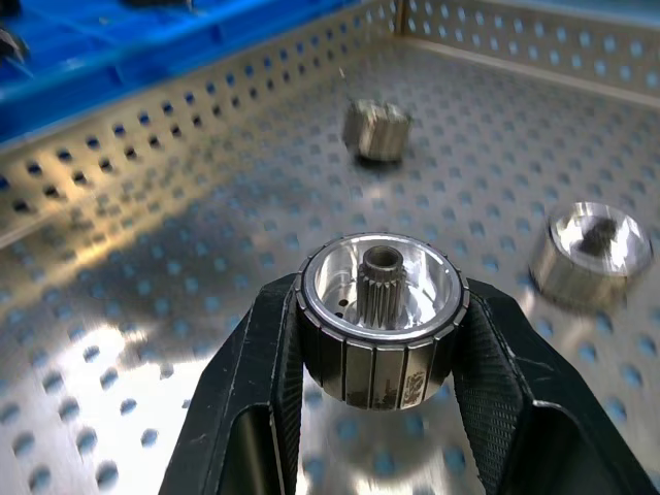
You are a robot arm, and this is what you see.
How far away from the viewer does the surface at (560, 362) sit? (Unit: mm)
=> Roughly 63 mm.
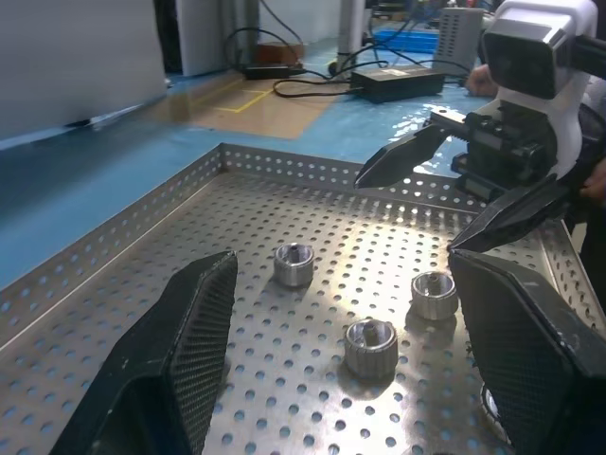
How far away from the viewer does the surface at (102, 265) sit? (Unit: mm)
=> Roughly 347 mm.
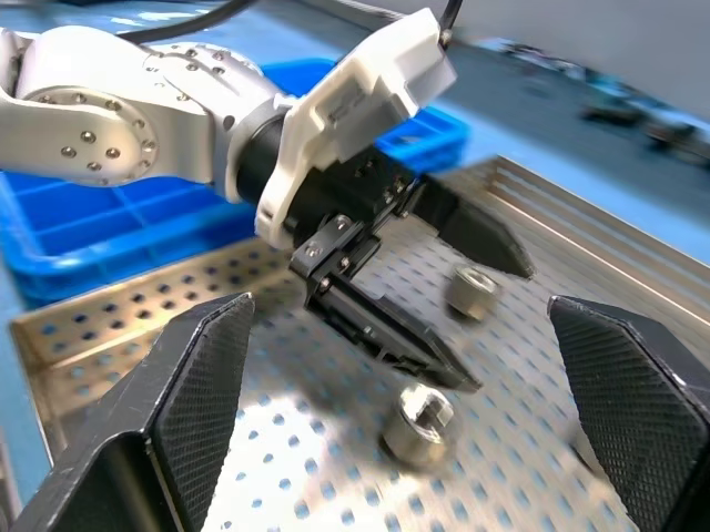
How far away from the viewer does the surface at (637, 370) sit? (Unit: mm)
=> Roughly 71 mm.
